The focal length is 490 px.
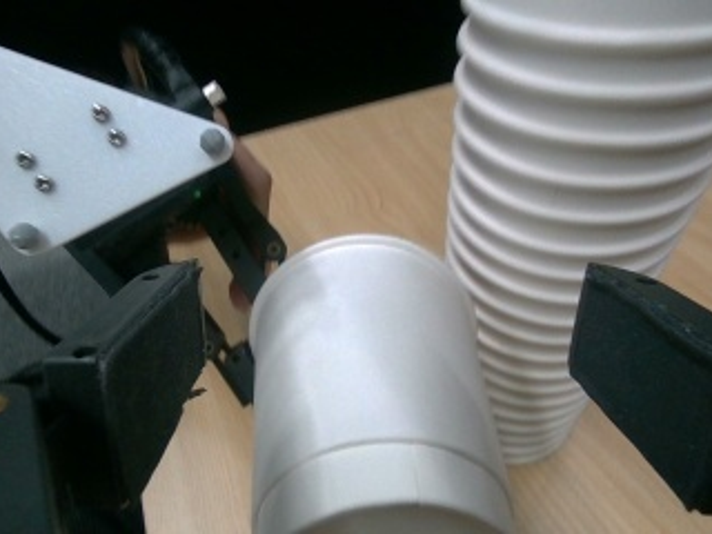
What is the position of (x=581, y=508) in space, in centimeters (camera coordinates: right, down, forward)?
(12.2, 13.1, 26.4)

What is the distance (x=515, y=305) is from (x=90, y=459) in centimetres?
16.4

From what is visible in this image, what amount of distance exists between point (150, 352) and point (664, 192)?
5.92 inches

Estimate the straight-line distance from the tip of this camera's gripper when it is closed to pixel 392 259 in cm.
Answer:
5.1

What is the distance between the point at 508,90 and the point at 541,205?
0.127 feet

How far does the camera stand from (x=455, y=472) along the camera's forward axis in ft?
0.34

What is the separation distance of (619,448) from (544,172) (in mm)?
216

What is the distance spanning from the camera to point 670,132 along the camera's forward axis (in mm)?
133

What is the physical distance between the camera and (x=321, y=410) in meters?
0.12

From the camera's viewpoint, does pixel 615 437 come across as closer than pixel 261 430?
No

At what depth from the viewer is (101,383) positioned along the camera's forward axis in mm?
60

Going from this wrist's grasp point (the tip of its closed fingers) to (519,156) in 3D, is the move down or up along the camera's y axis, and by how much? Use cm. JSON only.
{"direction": "up", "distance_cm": 4.1}

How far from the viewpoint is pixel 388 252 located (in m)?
0.17

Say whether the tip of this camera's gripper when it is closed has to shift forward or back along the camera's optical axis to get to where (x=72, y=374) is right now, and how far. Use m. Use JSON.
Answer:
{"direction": "back", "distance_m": 0.053}

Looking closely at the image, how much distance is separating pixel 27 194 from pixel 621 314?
5.39 inches

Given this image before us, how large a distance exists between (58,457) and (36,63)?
102mm

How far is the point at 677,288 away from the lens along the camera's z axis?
377 millimetres

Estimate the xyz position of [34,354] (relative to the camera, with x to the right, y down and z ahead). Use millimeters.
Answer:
(-867, 237, 1268)

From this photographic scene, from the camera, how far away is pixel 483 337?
0.718 ft

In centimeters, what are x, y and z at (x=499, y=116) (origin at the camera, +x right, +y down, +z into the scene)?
(4.4, -4.6, 15.1)

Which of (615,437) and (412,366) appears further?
(615,437)

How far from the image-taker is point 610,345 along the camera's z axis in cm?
8.8

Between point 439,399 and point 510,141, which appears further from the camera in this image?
point 510,141

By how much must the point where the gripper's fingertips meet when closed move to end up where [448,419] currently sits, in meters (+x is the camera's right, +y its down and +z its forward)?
(0.017, 0.030, 0.003)

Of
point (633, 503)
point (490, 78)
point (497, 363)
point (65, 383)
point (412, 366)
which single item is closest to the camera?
point (65, 383)

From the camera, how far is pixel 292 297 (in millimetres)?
158

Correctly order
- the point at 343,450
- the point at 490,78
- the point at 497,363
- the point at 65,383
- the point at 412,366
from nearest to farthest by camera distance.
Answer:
the point at 65,383 → the point at 343,450 → the point at 412,366 → the point at 490,78 → the point at 497,363
